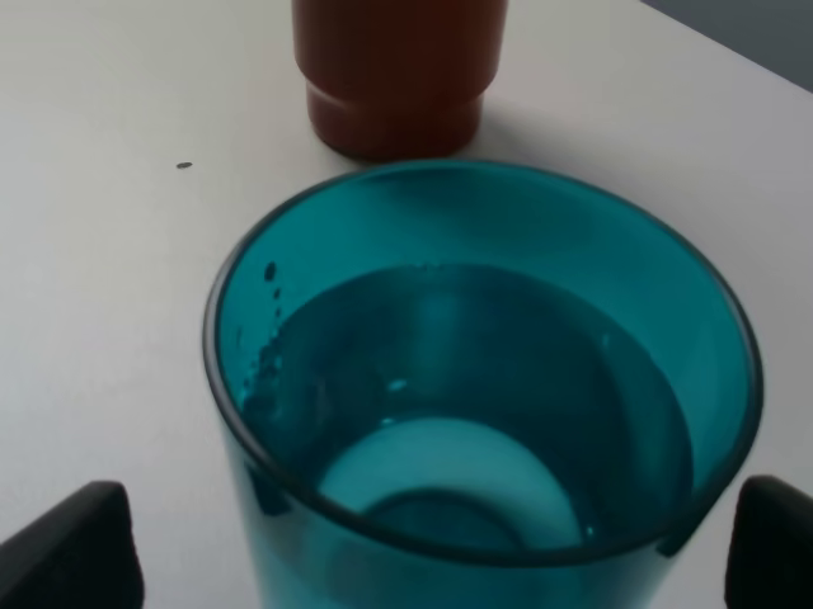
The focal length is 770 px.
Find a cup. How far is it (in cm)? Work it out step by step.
Position in the image: (399, 72)
Edges: (308, 79), (492, 79)
Apparent size = 492 - 308 = 184 px
True size: about 6.7 cm
Depth = focal length * true size / apparent size = 770 * 6.7 / 184 = 28.0 cm
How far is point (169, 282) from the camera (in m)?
0.239
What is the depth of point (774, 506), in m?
0.103
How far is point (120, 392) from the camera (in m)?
0.209
